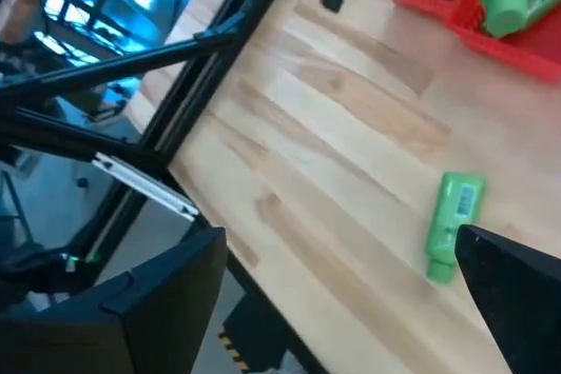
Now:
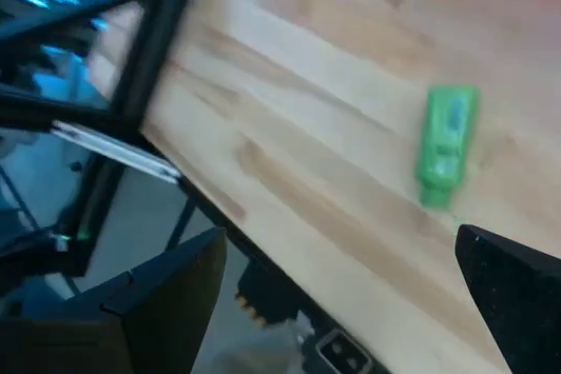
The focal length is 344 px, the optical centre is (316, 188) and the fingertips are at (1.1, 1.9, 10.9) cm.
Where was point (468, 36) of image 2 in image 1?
[482, 131]
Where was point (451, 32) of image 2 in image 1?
[467, 125]
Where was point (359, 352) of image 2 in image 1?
out of view
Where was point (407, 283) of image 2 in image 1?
[406, 350]
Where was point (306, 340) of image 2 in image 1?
out of view
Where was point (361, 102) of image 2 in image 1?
[379, 174]
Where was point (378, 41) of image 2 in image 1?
[400, 123]
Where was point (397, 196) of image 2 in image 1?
[404, 265]
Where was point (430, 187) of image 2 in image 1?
[437, 260]
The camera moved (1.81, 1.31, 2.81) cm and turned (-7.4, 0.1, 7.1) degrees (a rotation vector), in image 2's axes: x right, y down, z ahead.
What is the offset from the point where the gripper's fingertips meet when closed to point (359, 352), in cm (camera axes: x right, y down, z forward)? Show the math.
Match in image 1: out of view, so can't triangulate
Depth by eye ≈ 31.0 cm
Right of the camera = (x − centre x) × depth / focal length = (359 − 316) × 31.0 / 344 = 3.9 cm
Down from the camera = (y − centre y) × depth / focal length = (352 − 188) × 31.0 / 344 = 14.8 cm
Offset = (right, down, depth) − fingertips = (3.9, 14.8, 31.0) − (1.1, 1.9, 10.9) = (2.8, 12.9, 20.1) cm
Between the fingers? no
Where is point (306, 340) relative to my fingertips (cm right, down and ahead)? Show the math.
Match in image 1: out of view, so can't triangulate
Depth by eye ≈ 31.8 cm
Right of the camera = (x − centre x) × depth / focal length = (306 − 316) × 31.8 / 344 = -0.9 cm
Down from the camera = (y − centre y) × depth / focal length = (340 − 188) × 31.8 / 344 = 14.1 cm
Offset = (right, down, depth) − fingertips = (-0.9, 14.1, 31.8) − (1.1, 1.9, 10.9) = (-2.0, 12.2, 20.9) cm
Between the fingers? no
